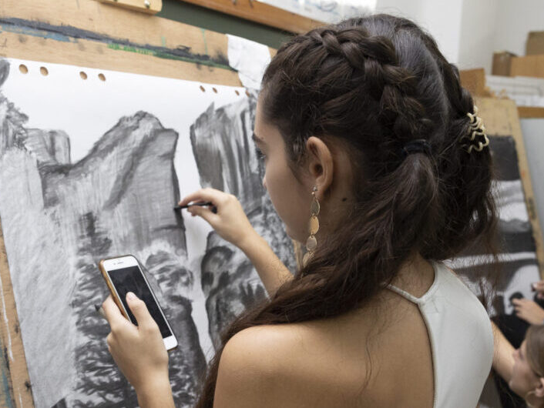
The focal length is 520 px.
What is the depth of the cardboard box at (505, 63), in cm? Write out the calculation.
Edge pixels: (492, 56), (517, 56)
Real size ≈ 15.9 cm
Size in the image = 517 - 492 = 25 px
Depth = focal length · real size / size in the image = 520 · 15.9 / 25 = 330.7 cm
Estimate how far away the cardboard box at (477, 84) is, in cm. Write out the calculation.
Edge pixels: (459, 70), (492, 95)
Real size ≈ 19.2 cm
Size in the image = √((492 - 459)² + (95 - 70)²) = 41 px
Depth = focal length · real size / size in the image = 520 · 19.2 / 41 = 243.5 cm
